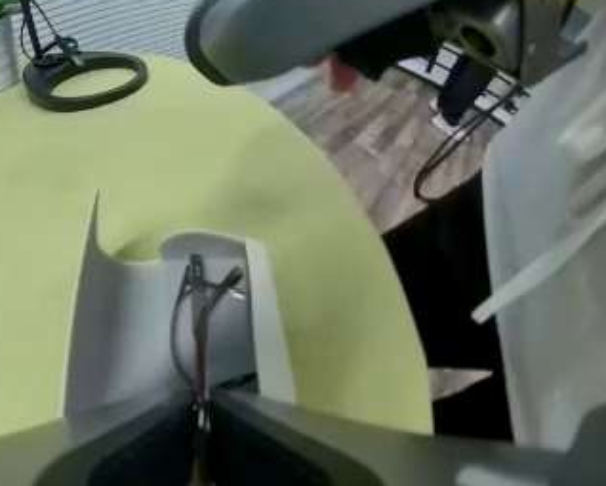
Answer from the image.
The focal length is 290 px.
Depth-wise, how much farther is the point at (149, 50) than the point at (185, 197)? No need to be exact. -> The distance from the camera to the point at (149, 50) exceeds that to the point at (185, 197) by 0.63 m.
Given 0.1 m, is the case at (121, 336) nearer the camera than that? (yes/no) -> No.
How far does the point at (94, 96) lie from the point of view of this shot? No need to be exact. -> The camera is separated from the point at (94, 96) by 0.23 m.
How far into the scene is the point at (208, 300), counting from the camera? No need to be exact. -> The distance from the camera to the point at (208, 300) is 0.15 m.
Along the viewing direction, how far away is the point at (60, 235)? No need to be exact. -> Seen from the camera, the point at (60, 235) lies at a depth of 0.14 m.
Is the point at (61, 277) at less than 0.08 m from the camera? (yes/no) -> No.
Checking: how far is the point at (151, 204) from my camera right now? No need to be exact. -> Relative to the camera, the point at (151, 204) sits at a depth of 0.18 m.
